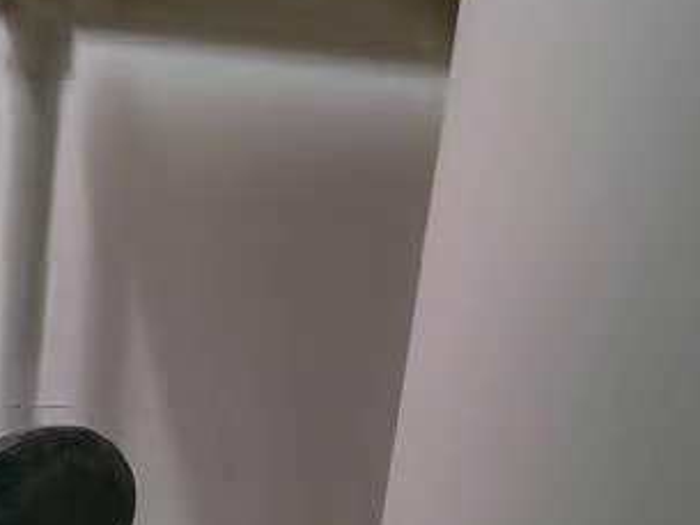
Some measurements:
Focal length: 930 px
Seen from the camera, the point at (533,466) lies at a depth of 3 inches.
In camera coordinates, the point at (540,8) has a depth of 3 inches.
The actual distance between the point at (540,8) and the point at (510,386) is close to 1 inch.
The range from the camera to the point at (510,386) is 3 inches.
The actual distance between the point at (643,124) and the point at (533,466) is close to 1 inch.
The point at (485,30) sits 3 inches from the camera.
